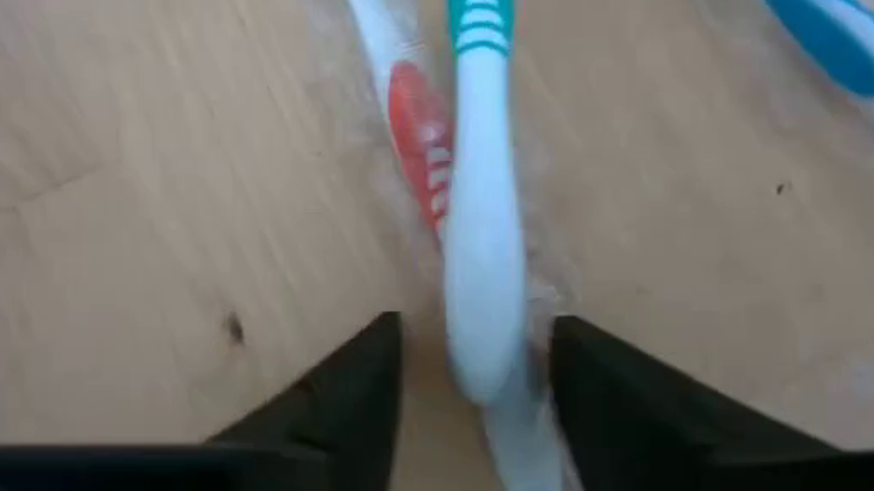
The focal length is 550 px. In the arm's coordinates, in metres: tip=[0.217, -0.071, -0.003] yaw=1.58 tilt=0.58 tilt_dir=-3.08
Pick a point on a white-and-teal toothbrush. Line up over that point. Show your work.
White-and-teal toothbrush: pixel (481, 236)
Where the gripper would land: (473, 332)
Error right in the image ≈ 0.001 m
Error up in the image ≈ 0.015 m
Image right, in the arm's axes = (cos(yaw), sin(yaw)) = (cos(1.58), sin(1.58)) = (-0.009, 1.000)
Image up, in the arm's axes = (-sin(yaw), cos(yaw)) = (-1.000, -0.009)
Move = error right * image right + error up * image up = 0.001 * (-0.009, 1.000) + 0.015 * (-1.000, -0.009) = (-0.015, 0.001) m
Target = tip + move = (0.217, -0.071) + (-0.015, 0.001) = (0.202, -0.070) m
Length of the move = sqrt((-0.015)^2 + 0.001^2) = 0.015 m
Lined up to begin with (within 0.02 m)? 0.015 < 0.02, so yes
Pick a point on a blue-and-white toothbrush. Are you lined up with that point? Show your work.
Blue-and-white toothbrush: pixel (803, 21)
Where the gripper would land: (473, 332)
Error right in the image ≈ 0.070 m
Error up in the image ≈ 0.064 m
Image right, in the arm's axes = (cos(yaw), sin(yaw)) = (cos(1.58), sin(1.58)) = (-0.009, 1.000)
Image up, in the arm's axes = (-sin(yaw), cos(yaw)) = (-1.000, -0.009)
Move = error right * image right + error up * image up = 0.070 * (-0.009, 1.000) + 0.064 * (-1.000, -0.009) = (-0.065, 0.069) m
Target = tip + move = (0.217, -0.071) + (-0.065, 0.069) = (0.152, -0.002) m
Length of the move = sqrt((-0.065)^2 + 0.069^2) = 0.095 m
Lined up (within 0.02 m)? 0.095 >= 0.02, so no
